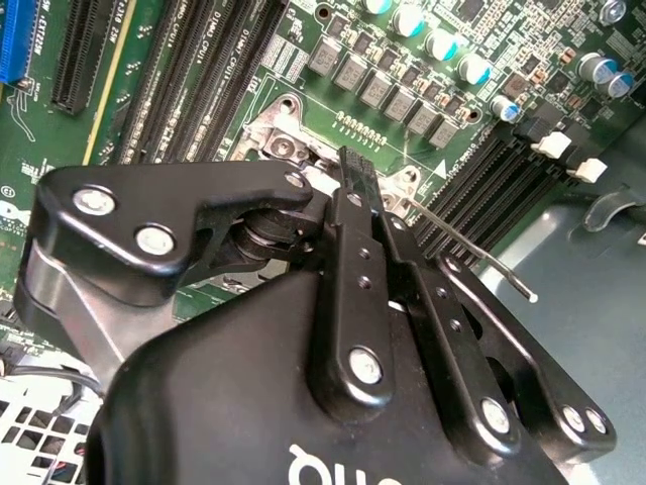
Q: Please estimate how far the spot at pixel [31, 411] lies from the spot at pixel [244, 306].
A) 6.3 centimetres
B) 26.6 centimetres
C) 12.9 centimetres
D) 3.1 centimetres
A: B
Q: Please estimate how far the spot at pixel [444, 184] lies from the spot at pixel [437, 411].
A) 11.3 centimetres
B) 7.3 centimetres
A: A
Q: Please estimate how far the spot at pixel [435, 428] lies from the spot at pixel [136, 113].
A) 27.1 centimetres
B) 103.7 centimetres
C) 53.0 centimetres
D) 13.8 centimetres
A: D
